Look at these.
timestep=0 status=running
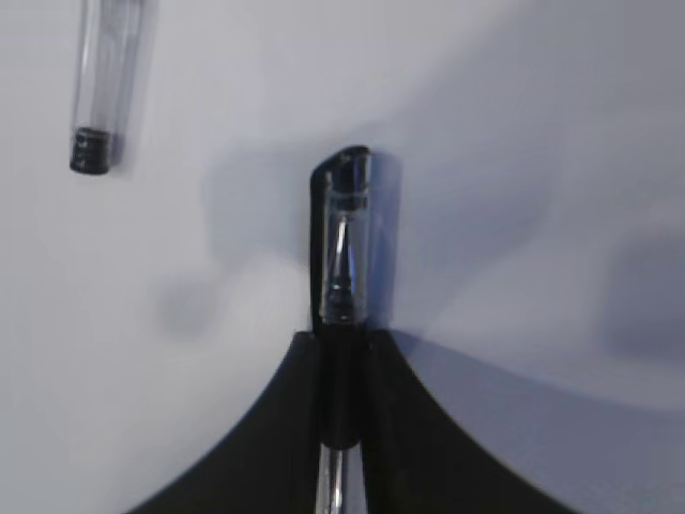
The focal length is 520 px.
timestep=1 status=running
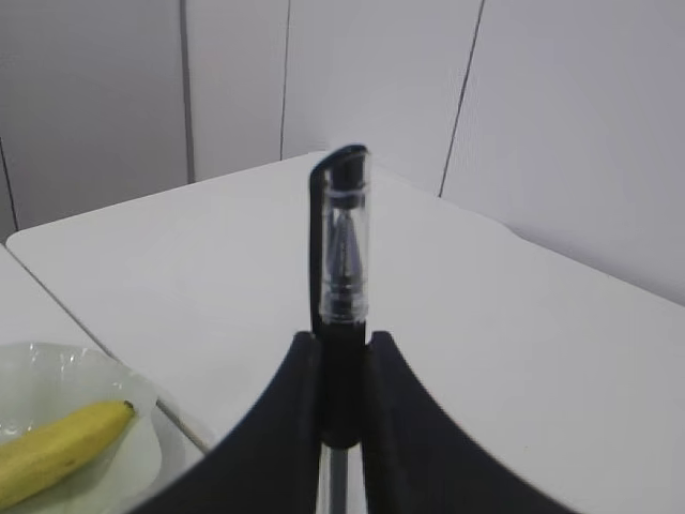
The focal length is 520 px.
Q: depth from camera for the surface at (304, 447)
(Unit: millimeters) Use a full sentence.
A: The surface at (304, 447) lies at roughly 75 millimetres from the camera.
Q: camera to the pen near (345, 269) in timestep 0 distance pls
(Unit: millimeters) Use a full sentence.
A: The scene depth at the pen near (345, 269) in timestep 0 is 111 millimetres.
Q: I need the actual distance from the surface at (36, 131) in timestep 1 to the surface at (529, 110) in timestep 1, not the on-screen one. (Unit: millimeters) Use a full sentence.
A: Measured point to point, the surface at (36, 131) in timestep 1 and the surface at (529, 110) in timestep 1 are 1042 millimetres apart.
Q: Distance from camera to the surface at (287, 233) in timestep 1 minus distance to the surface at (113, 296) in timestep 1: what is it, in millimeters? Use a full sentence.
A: The camera's distance to the surface at (287, 233) in timestep 1 is greater than its distance to the surface at (113, 296) in timestep 1 by 171 millimetres.
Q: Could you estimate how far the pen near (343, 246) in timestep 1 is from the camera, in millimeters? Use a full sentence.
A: Along the camera's viewing axis, the pen near (343, 246) in timestep 1 is 109 millimetres out.
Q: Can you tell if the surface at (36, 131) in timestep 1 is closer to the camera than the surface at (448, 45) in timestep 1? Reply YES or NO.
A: NO
